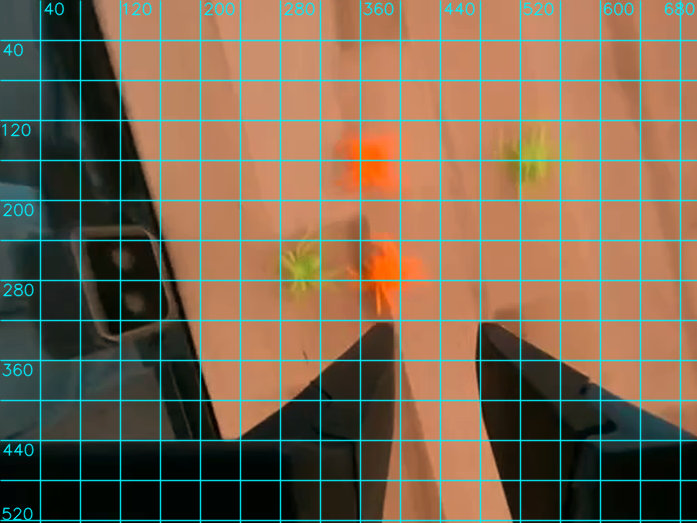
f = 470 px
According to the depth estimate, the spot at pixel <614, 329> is 19.9 centimeters from the camera.
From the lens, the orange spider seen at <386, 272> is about 21.3 centimeters away.
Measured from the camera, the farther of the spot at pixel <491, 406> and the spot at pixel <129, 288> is the spot at pixel <129, 288>.
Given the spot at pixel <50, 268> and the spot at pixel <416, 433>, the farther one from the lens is the spot at pixel <416, 433>.
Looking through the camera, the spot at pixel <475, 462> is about 21.4 centimeters away.
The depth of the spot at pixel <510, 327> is 20.7 centimeters.
